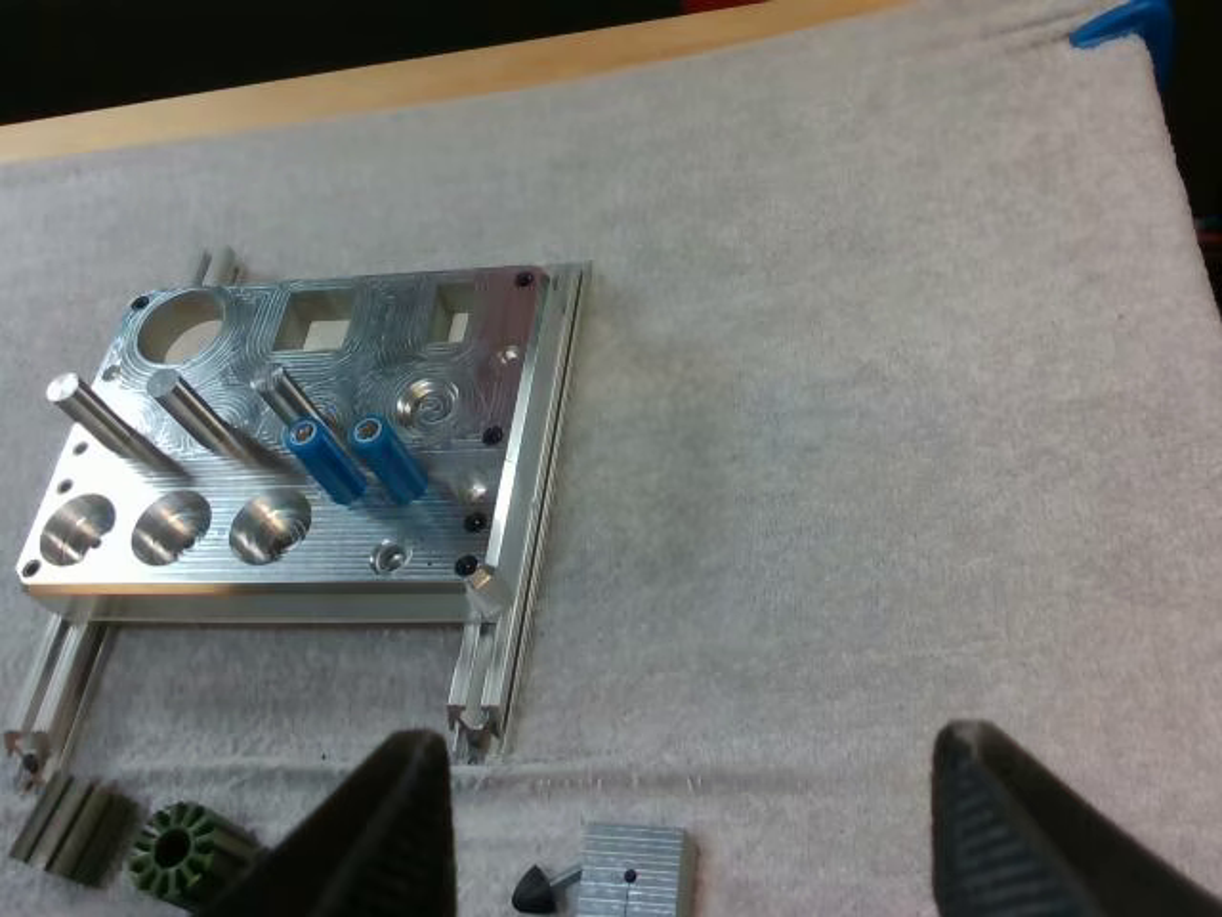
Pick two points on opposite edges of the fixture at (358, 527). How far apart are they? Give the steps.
Actual size: about 24.6 cm
Opposite edges: (37, 513), (542, 535)
Size in the image = sqrt((542 - 37)^2 + (535 - 513)^2) = 505 px
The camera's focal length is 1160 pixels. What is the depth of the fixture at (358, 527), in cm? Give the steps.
Depth = focal length * actual size / size in the image = 1160 * 24.6 / 505 = 56.5 cm
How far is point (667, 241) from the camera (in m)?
0.66
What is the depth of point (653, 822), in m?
0.48
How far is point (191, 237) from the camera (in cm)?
74.1
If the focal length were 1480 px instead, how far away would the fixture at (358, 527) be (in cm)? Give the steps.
Depth = focal length * actual size / size in the image = 1480 * 24.6 / 505 = 72.1 cm
